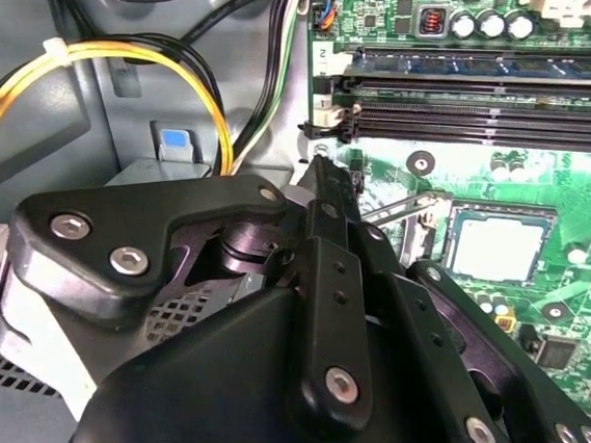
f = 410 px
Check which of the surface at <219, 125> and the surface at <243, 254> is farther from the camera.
The surface at <219, 125>

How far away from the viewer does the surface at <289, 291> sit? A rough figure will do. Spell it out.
Four inches

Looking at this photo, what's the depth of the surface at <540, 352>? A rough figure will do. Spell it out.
Nine inches

